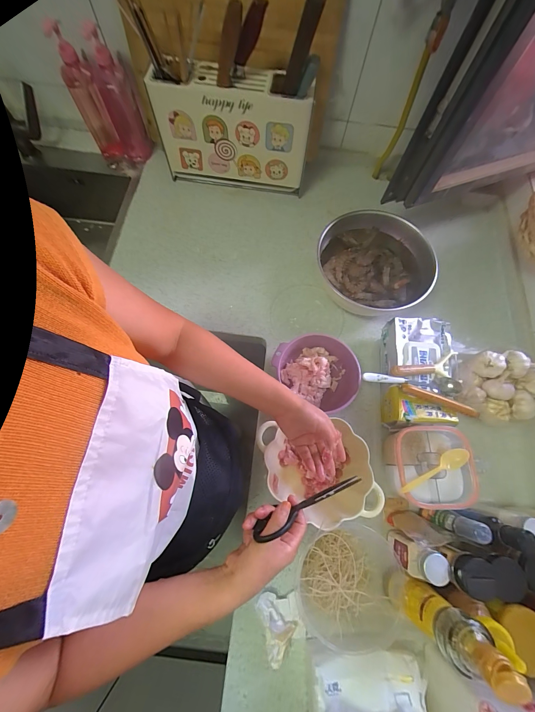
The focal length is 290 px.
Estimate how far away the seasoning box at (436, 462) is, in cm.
53.6
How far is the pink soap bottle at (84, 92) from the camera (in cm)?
70.5
